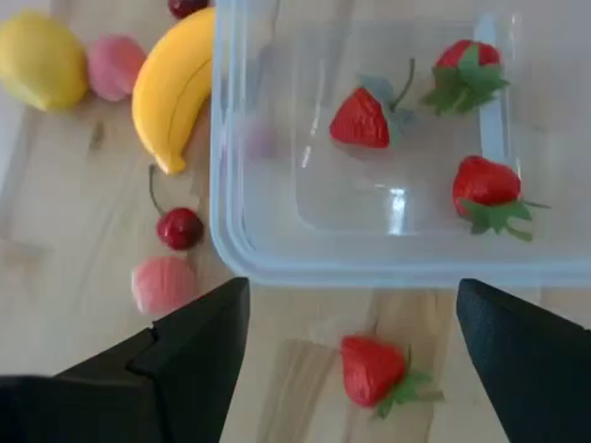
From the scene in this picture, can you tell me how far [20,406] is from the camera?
3.6 cm

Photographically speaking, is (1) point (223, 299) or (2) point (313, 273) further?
(2) point (313, 273)

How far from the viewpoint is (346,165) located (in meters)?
0.22

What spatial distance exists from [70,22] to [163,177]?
4.40 inches

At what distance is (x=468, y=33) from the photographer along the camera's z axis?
0.22 metres

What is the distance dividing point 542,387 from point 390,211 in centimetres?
15.0

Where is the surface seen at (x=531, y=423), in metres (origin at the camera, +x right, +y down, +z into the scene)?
(0.045, 0.039, 0.073)

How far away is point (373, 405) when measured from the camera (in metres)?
0.19

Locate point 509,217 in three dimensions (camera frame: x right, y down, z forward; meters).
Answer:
(0.104, -0.002, 0.188)

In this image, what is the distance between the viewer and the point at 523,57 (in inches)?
8.50

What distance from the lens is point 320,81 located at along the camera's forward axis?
0.23 metres

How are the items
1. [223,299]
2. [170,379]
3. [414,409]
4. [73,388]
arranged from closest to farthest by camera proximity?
[73,388], [170,379], [223,299], [414,409]

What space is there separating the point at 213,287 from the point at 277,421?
0.259ft

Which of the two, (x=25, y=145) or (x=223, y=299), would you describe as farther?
(x=25, y=145)

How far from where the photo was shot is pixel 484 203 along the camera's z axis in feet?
0.61

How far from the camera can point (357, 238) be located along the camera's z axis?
215 millimetres

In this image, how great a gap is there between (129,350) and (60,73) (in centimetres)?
19.5

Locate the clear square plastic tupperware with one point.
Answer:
(244, 240)
